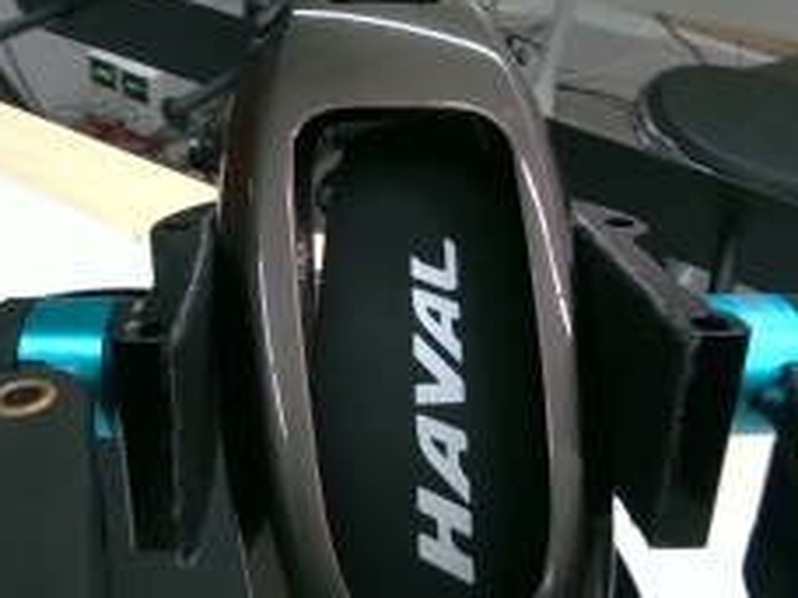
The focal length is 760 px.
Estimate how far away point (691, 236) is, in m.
0.183
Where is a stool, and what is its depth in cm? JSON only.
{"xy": [771, 134], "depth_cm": 94.7}
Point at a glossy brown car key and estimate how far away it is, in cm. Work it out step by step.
Position in the image: (407, 340)
Opposite edges: (225, 331), (572, 313)
Span in the image = √((572 − 225)² + (331 − 313)²) = 347 px
True span ≈ 3.9 cm
Depth = focal length × true span / span in the image = 760 × 3.9 / 347 = 8.5 cm
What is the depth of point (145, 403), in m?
0.072
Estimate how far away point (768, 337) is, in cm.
7.6
